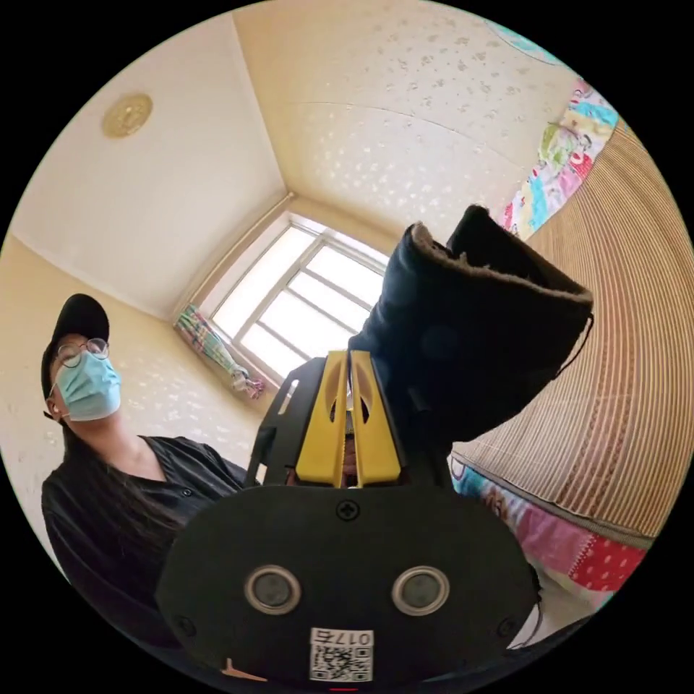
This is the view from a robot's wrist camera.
Input: Need depth of point 349,333 from the camera.
(A) 100 cm (B) 437 cm (C) 209 cm (D) 916 cm
Output: C
